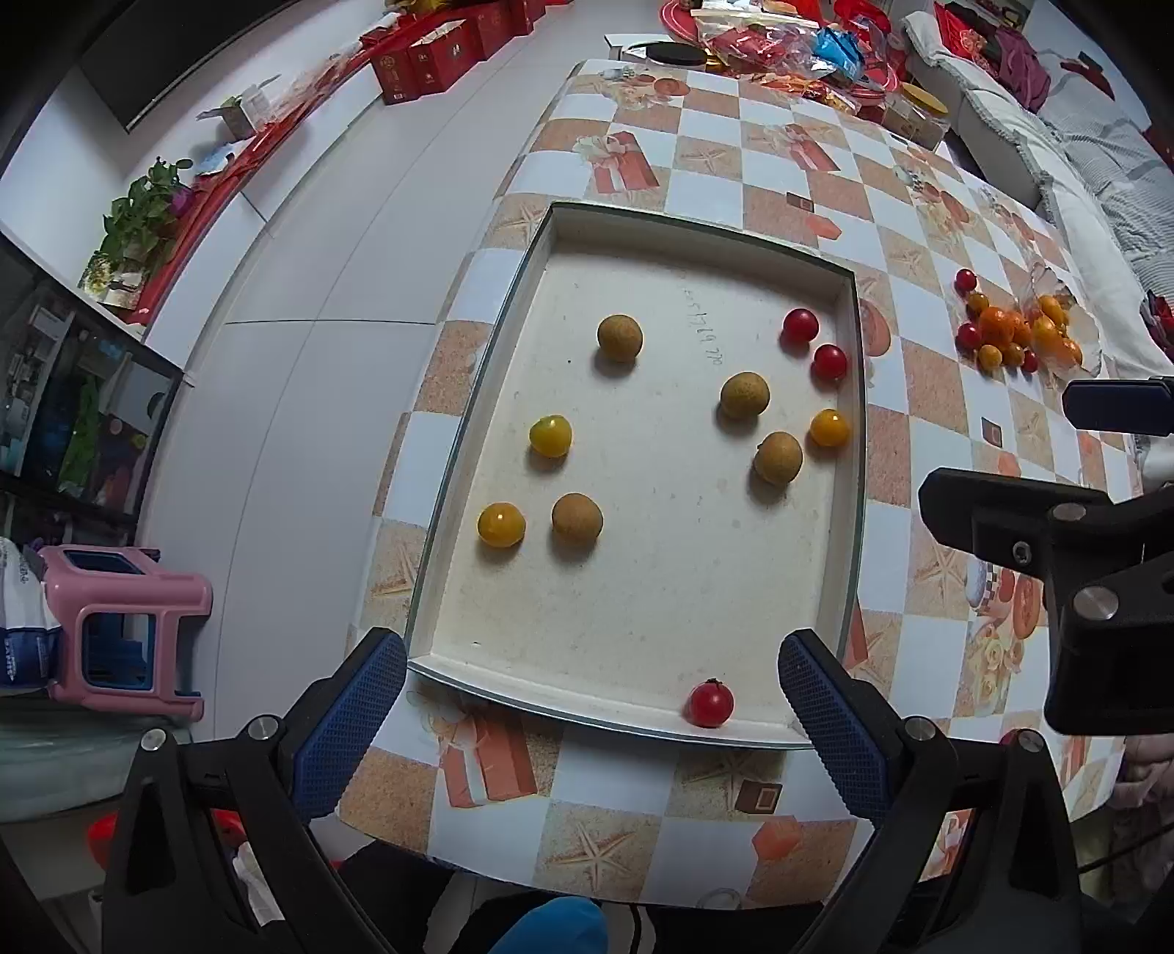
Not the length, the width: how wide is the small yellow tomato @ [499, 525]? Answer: About 2.4 centimeters
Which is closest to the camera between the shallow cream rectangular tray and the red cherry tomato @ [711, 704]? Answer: The red cherry tomato
